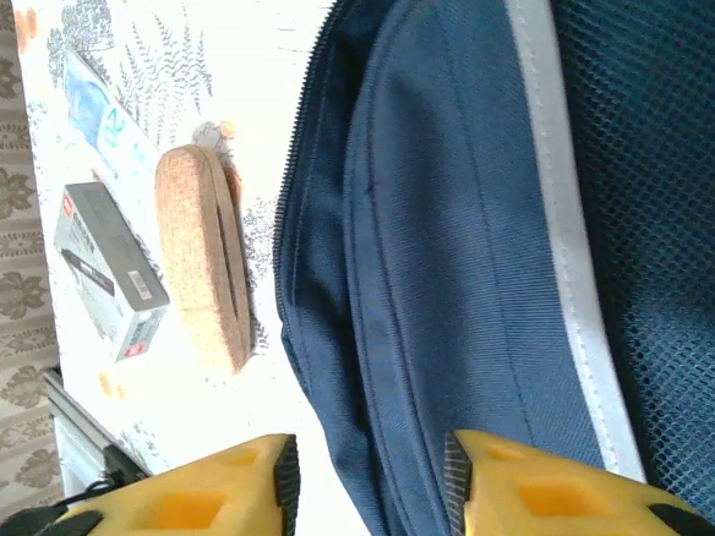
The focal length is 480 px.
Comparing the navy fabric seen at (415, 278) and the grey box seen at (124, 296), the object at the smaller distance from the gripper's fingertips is the navy fabric.
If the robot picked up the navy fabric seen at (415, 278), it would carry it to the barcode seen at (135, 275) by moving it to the left in the frame.
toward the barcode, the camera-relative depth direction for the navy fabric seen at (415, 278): farther
